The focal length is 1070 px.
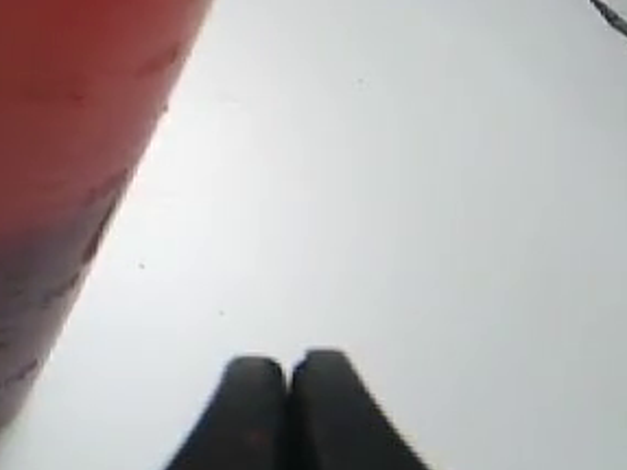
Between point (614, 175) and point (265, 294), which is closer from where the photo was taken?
point (265, 294)

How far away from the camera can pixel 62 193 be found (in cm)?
14.8

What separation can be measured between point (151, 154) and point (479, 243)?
3.88 inches

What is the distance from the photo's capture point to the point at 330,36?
341mm

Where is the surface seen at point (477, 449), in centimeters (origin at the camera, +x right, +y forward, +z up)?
(4.0, 26.8, -5.2)

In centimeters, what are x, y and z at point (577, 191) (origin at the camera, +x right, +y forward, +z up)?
(8.4, 34.4, 1.4)

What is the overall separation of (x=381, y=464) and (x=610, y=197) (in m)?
0.27

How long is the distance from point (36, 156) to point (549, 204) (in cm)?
22.7

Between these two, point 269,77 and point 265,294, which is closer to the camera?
point 265,294

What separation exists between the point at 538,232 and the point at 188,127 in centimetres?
11.1

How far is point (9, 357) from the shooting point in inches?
7.34

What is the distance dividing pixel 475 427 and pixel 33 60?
0.18 m

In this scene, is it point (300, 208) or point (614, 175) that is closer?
point (300, 208)

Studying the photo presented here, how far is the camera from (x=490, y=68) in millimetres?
364

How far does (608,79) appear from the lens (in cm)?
38.9

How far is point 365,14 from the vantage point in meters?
0.35

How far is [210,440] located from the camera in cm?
10.2

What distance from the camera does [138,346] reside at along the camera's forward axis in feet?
0.80

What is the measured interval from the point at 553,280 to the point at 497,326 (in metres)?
0.03

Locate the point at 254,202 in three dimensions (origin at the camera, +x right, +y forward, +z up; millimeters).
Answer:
(-16, 286, 9)

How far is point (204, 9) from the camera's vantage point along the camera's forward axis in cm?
14.2
